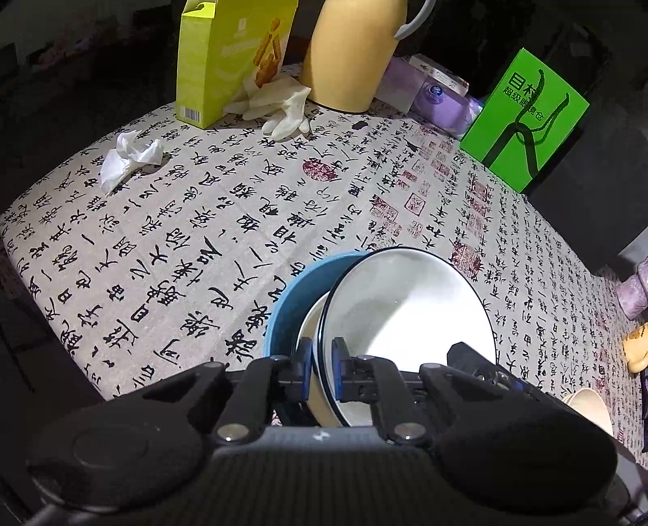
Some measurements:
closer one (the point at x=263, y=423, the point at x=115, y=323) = the point at x=263, y=423
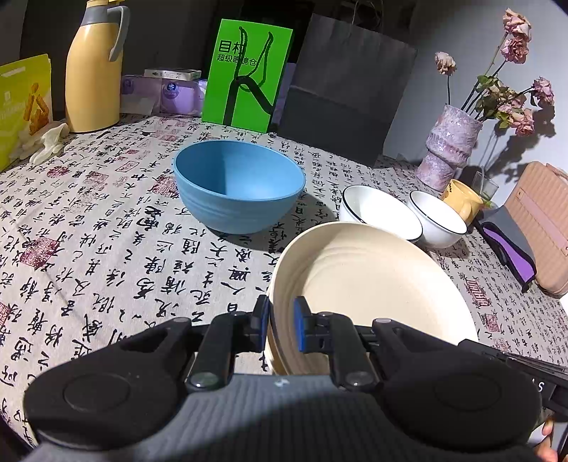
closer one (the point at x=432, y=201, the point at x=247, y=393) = the point at x=247, y=393
